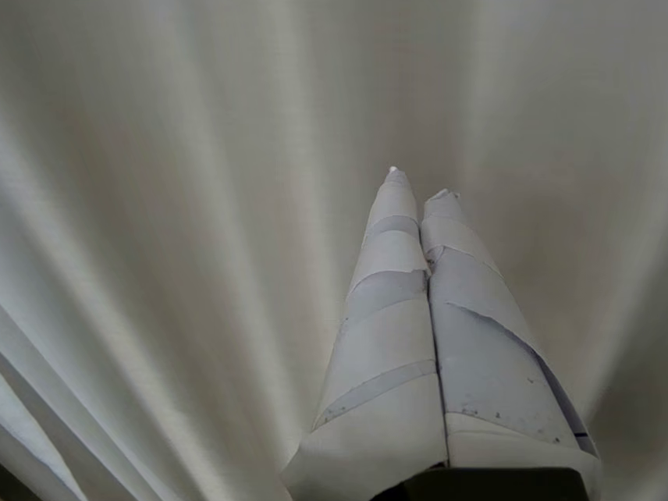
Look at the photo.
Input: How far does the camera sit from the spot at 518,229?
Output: approximately 22.4 inches
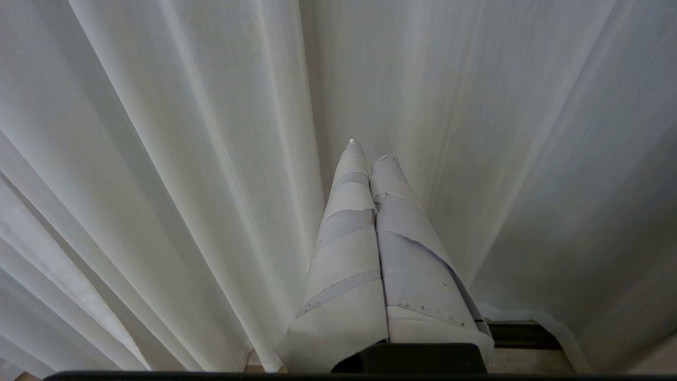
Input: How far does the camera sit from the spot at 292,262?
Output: approximately 29.5 inches
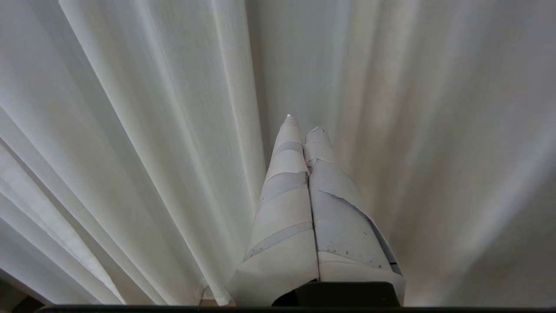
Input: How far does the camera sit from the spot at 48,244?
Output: approximately 24.7 inches
